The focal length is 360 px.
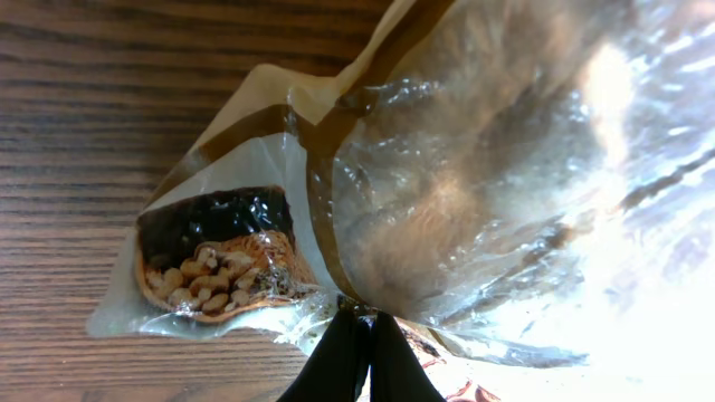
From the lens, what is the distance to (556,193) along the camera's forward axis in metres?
0.086

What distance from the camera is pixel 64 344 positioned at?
0.102 metres

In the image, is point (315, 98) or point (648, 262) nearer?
point (315, 98)

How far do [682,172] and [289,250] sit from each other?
0.096 meters

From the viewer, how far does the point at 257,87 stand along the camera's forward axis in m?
0.068

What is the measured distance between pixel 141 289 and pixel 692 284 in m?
0.154

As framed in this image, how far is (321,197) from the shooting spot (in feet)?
0.261

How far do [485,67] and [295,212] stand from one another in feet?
0.163

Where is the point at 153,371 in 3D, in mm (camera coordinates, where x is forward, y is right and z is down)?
(111, -63, 52)

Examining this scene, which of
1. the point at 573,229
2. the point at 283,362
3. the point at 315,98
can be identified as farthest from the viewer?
the point at 283,362

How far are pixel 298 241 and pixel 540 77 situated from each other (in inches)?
2.45

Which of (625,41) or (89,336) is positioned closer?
(625,41)

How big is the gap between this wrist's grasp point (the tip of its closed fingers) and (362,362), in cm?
1.6

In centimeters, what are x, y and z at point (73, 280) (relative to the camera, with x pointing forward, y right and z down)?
(8.9, -7.1, 2.0)

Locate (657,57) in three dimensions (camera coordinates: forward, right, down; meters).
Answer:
(0.073, 0.060, -0.029)

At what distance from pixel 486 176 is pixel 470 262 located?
2.3 centimetres

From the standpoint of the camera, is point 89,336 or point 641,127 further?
point 89,336

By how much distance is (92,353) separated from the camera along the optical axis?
0.105 m

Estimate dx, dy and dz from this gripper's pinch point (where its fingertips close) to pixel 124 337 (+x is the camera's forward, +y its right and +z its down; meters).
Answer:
(0.007, -0.065, 0.005)

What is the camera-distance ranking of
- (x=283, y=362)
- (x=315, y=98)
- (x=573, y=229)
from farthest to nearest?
(x=283, y=362) → (x=573, y=229) → (x=315, y=98)

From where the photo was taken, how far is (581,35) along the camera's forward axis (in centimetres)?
6.9

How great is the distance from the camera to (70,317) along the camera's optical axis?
0.096 metres

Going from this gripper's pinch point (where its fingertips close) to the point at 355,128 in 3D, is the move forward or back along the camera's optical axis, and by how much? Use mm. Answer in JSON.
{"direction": "back", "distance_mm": 21}

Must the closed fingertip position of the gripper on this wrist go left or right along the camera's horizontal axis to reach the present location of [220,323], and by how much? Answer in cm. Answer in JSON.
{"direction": "left", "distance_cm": 3.3}

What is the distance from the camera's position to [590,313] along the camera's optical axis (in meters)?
0.110

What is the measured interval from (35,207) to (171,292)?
0.110ft

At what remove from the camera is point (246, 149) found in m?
0.073
